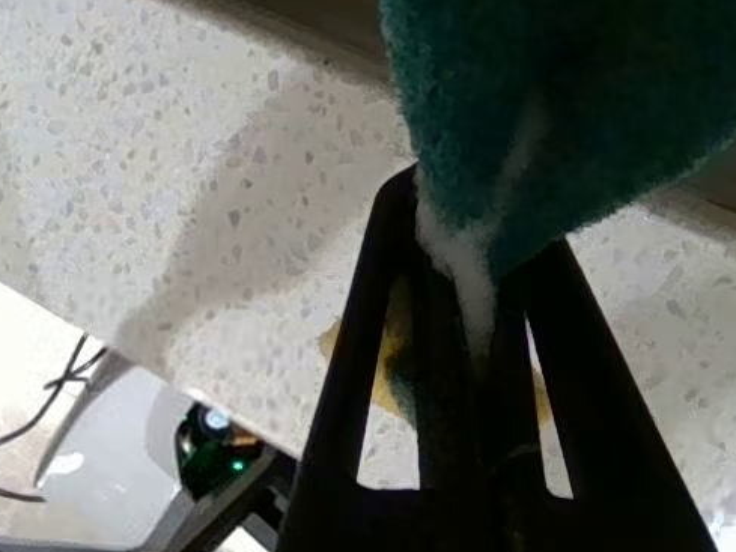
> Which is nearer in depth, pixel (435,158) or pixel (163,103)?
pixel (435,158)
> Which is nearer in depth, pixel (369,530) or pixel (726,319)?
pixel (369,530)
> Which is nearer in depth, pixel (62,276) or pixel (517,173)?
pixel (517,173)
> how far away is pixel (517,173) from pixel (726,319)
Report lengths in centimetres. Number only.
12.1
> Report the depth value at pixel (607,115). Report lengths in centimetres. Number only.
9.4
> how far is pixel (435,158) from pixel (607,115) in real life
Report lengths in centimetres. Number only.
1.7
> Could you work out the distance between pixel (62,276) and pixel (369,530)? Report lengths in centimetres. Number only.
21.2
